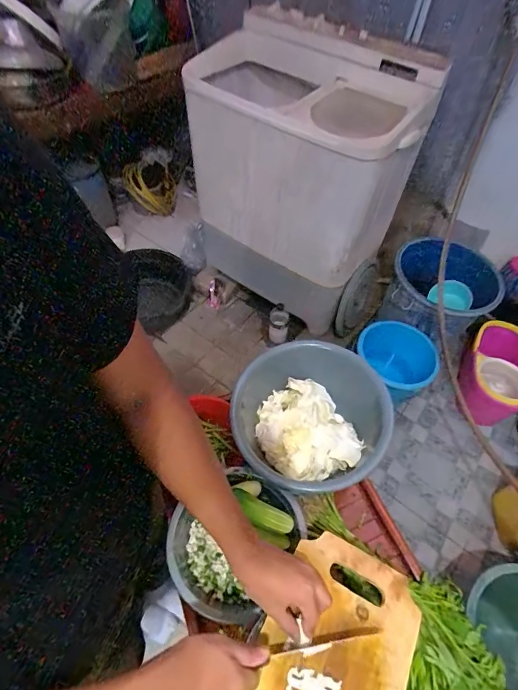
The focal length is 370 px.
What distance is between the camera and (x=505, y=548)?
126.0cm

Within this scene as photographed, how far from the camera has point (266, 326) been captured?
1730mm

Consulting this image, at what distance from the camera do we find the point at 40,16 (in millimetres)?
1494

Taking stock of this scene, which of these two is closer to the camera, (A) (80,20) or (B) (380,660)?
(B) (380,660)

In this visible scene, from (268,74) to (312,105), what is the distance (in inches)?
15.54

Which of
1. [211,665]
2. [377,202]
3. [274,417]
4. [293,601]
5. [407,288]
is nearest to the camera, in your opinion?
[211,665]

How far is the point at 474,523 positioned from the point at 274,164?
1448 mm

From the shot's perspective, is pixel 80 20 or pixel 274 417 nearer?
pixel 274 417

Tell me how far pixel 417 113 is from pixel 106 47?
146.7 cm

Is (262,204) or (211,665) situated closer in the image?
(211,665)

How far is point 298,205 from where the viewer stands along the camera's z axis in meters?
1.311

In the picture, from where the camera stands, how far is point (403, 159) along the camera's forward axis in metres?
1.014

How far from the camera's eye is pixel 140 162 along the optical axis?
2245 mm

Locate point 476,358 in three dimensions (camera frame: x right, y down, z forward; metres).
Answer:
(0.885, 0.056, 1.503)

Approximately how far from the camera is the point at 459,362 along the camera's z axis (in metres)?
1.576

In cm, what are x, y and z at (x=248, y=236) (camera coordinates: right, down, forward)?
(-4.5, -45.8, 158.1)

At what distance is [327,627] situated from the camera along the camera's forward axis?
480 mm

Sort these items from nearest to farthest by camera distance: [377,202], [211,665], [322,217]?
[211,665], [377,202], [322,217]

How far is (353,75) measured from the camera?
1.188m

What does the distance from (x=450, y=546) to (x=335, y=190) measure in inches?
49.54

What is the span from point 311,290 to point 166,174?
131.2 cm

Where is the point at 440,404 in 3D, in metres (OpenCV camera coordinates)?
(0.774, 0.252, 1.578)

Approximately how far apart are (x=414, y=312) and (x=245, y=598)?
4.006 feet
